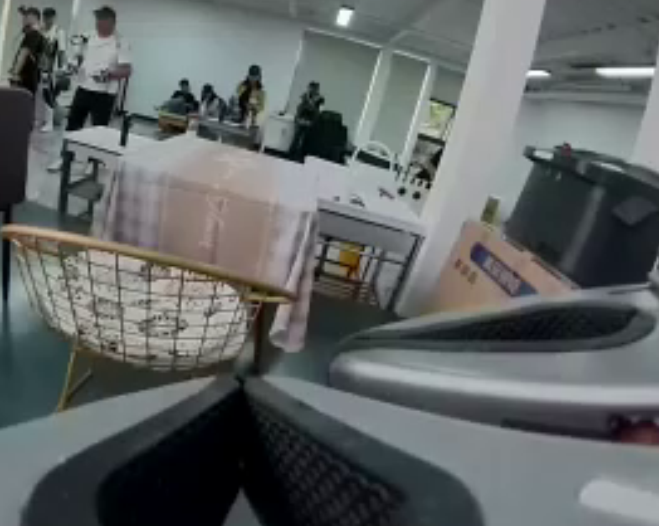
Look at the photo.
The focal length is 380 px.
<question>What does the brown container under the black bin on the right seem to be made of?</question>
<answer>Cardboard</answer>
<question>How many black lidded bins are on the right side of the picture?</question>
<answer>One</answer>
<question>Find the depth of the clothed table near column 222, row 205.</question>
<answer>104cm</answer>
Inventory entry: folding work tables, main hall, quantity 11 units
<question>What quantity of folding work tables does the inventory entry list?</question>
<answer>11 units</answer>
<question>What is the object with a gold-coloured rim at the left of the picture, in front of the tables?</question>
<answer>It is a wire-frame chair with a patterned cushion.</answer>
